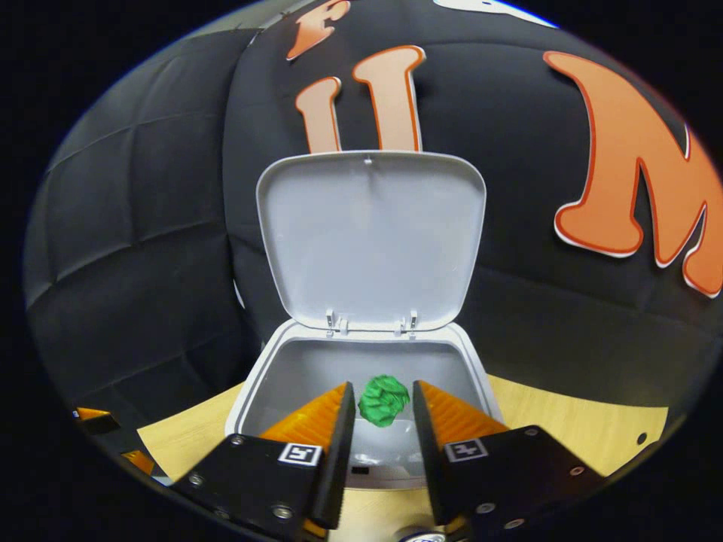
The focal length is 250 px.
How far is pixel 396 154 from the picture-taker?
0.525ft

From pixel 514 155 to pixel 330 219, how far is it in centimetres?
21.4

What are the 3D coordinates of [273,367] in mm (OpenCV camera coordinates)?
(-87, 105, 205)

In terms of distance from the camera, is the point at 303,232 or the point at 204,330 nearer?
the point at 303,232

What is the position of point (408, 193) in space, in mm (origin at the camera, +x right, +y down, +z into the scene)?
(37, -72, 183)

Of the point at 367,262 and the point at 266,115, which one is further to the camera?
the point at 266,115

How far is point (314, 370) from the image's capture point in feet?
0.910

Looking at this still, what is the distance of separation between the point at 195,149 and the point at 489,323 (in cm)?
83.8

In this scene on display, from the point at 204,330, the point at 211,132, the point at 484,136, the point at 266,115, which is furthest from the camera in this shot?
the point at 204,330

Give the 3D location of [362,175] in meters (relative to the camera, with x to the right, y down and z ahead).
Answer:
(0.000, -0.086, 0.176)

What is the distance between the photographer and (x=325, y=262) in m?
0.224

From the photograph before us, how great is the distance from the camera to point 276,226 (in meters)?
0.206

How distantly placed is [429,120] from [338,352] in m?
0.336

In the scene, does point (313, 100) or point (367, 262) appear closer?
point (367, 262)

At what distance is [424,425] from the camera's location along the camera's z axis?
0.098 metres

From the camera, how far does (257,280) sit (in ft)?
2.100

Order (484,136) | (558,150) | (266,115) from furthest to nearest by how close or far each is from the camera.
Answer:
(266,115) → (484,136) → (558,150)

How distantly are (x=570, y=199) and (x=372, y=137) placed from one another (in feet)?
0.873

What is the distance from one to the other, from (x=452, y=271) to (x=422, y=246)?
1.71 inches

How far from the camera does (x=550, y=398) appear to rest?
333 mm

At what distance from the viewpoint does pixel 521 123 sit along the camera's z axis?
0.167 metres

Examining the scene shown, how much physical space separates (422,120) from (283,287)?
0.276 metres

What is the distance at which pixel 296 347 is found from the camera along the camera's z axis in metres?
0.250
